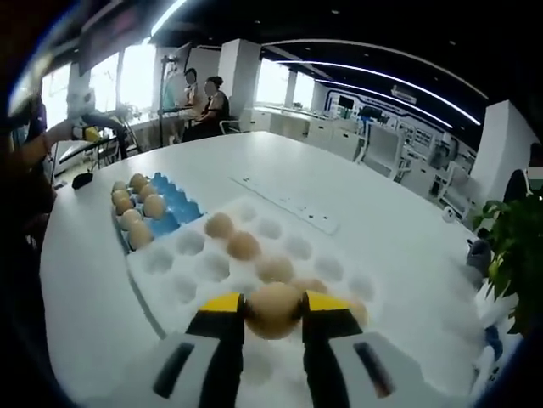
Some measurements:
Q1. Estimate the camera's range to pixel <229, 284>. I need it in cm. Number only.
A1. 18.0

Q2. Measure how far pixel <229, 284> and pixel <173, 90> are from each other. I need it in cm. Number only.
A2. 193.7

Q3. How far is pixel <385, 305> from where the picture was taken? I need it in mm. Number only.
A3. 198

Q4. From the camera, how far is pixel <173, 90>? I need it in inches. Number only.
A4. 50.4

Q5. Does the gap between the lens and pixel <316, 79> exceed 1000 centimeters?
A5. no

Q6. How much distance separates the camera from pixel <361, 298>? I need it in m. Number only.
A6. 0.178

